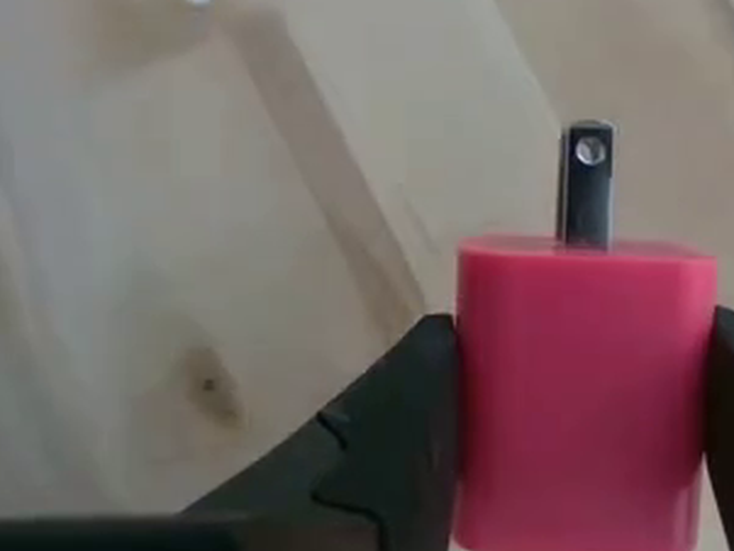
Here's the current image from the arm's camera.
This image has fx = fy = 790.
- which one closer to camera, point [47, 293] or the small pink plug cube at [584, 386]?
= small pink plug cube at [584, 386]
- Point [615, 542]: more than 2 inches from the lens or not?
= yes
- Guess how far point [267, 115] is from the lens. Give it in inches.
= 6.9
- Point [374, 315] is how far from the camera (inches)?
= 6.8
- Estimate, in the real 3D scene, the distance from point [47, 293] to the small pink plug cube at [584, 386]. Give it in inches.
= 4.8
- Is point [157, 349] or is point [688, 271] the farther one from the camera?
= point [157, 349]
